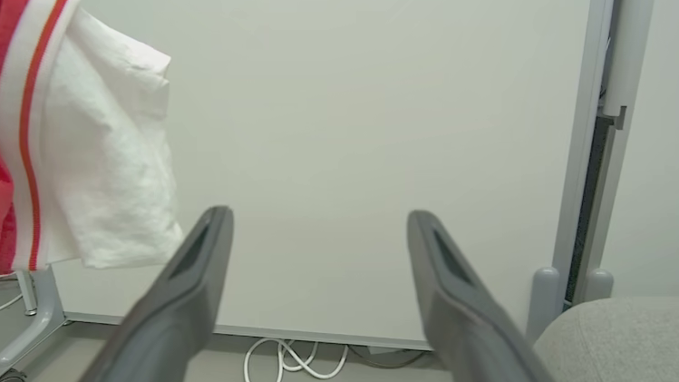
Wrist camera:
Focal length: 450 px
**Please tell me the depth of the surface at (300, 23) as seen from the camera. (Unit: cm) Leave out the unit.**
66.0

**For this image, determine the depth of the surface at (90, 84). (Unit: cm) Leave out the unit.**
19.7

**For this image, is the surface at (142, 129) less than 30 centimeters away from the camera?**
Yes

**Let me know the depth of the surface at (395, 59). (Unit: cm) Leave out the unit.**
65.8

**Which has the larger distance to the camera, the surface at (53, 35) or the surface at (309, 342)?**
surface at (309, 342)

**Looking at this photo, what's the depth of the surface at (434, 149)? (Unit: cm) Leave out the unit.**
69.5

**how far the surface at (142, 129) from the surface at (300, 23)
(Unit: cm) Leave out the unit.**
49.1

